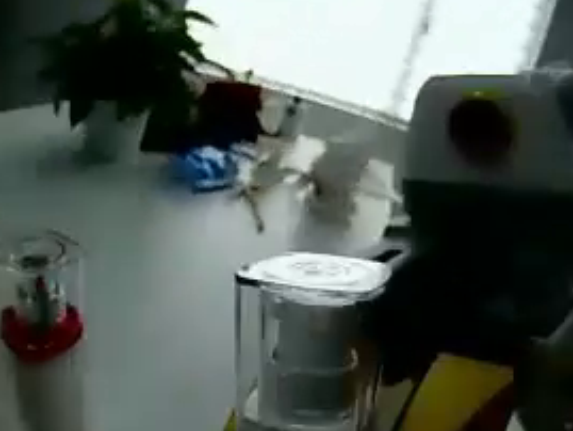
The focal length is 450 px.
Depth of point x=309, y=391 from the viewer? (Unit: centimeters) Number only.
8.2
Depth check: is point x=476, y=24 in front of point x=448, y=357 from the camera's point of view? Yes or no?
No.
Which has the larger depth value, point x=226, y=86 or point x=414, y=244?
point x=226, y=86
Depth estimate for point x=471, y=380, please. (Unit: centimeters) Number only.
9.7
Would point x=199, y=385 be more than 80 cm from the camera in this shot? Yes or no?
No.
